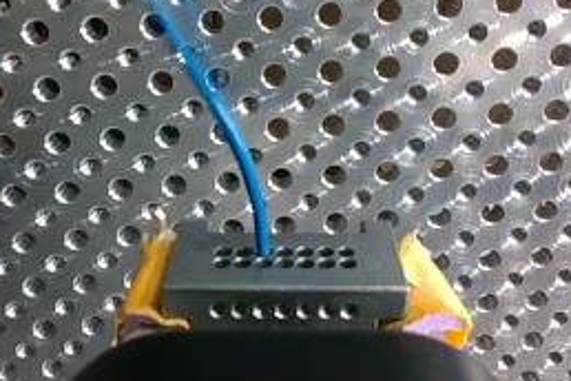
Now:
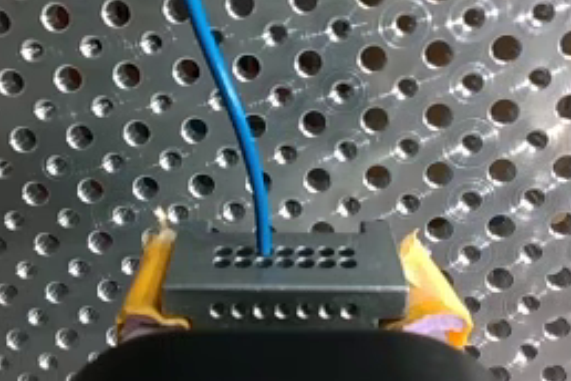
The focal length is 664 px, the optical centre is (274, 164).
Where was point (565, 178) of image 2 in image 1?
[388, 131]
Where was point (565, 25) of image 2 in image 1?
out of view
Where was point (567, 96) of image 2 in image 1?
[386, 57]
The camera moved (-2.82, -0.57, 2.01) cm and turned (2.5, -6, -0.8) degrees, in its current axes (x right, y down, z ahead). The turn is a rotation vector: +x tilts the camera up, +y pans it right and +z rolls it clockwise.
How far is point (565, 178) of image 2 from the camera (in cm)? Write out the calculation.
In image 1: (388, 131)
Lens distortion: small
Corrected for the turn = (388, 131) rotated by (-2.5, 6, 0.8) degrees = (461, 162)
Shift in x = 461 - 565 = -104 px
Pixels from centre = 461 - 274 = 187 px
Depth = (focal length · move right - pixels from centre · move ahead) / shift = (664 · (-2.82) - 187 · 2.01) / (-104) = (-1872.48 - 375.87) / (-104) = -2248.35 / (-104) = 21.6 cm
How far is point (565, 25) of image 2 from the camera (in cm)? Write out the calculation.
In image 1: out of view, so can't triangulate
Estimated depth ≈ 20.2 cm
